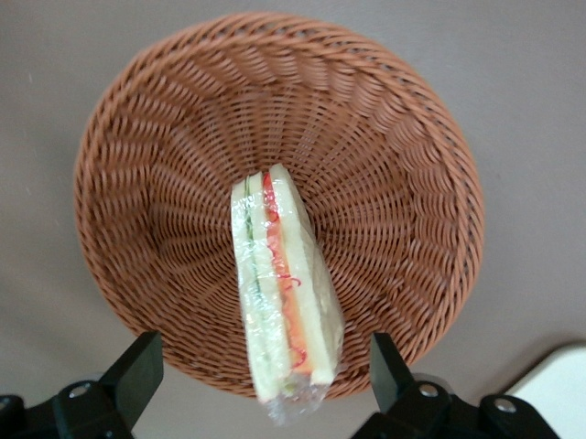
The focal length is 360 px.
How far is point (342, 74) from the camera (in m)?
0.223
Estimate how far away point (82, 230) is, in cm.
26.8
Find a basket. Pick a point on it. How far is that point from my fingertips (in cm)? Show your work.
Where the fingertips would meet: at (269, 337), depth ≈ 16.3 cm
Basket: at (165, 145), depth ≈ 28.1 cm
Forward = object depth − fingertip depth = 28.1 − 16.3 = 11.8 cm
Right of the fingertips ≈ -9.1 cm
Down from the fingertips ≈ -11.5 cm
Total distance = √(forward² + right² + down²) = √(11.8² + (-9.1)² + (-11.5)²) = 18.8 cm
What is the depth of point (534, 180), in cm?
26.8
